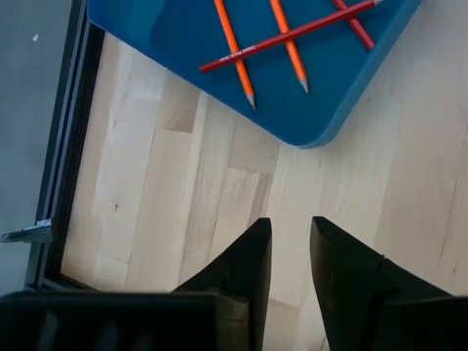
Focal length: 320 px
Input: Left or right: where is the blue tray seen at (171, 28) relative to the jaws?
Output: left
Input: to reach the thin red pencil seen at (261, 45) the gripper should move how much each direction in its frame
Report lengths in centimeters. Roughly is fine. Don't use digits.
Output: one centimetre left, seven centimetres up and twenty-one centimetres forward
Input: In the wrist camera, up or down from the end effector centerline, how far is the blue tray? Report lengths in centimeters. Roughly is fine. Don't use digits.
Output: nine centimetres up
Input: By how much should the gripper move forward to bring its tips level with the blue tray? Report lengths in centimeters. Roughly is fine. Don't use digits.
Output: twenty-seven centimetres
